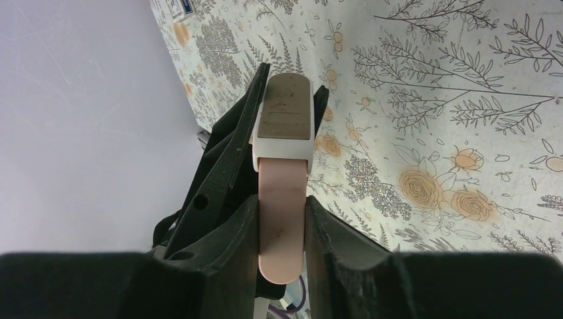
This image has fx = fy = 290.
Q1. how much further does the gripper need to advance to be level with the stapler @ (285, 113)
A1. Still 0.03 m.

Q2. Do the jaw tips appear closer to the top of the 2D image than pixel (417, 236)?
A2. Yes.

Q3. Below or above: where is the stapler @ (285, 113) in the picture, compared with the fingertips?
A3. The stapler @ (285, 113) appears above the fingertips in the picture.

